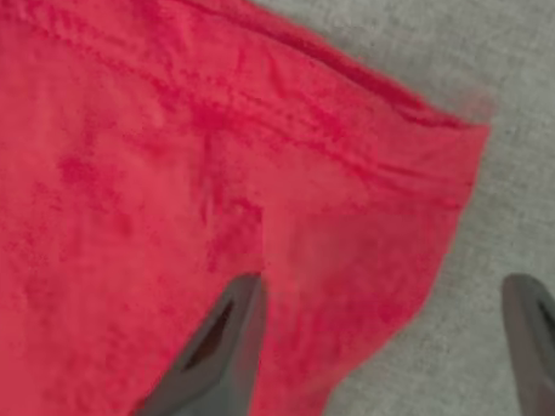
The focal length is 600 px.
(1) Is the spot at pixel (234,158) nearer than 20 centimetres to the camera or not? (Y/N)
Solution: Y.
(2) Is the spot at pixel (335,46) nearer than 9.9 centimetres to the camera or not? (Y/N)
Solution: N.
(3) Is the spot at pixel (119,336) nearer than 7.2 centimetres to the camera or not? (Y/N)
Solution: N.
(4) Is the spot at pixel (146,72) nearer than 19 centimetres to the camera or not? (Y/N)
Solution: Y.
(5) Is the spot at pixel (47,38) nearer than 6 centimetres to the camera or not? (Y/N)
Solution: N.
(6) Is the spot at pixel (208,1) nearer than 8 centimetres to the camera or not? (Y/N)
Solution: N.
